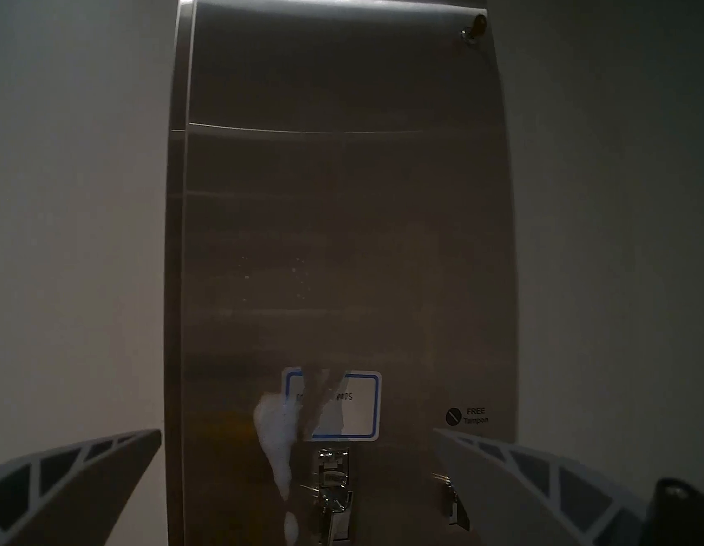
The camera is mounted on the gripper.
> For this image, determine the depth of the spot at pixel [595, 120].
21.3 in
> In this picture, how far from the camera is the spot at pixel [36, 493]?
2.2 in
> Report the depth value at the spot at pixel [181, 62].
13.1 in
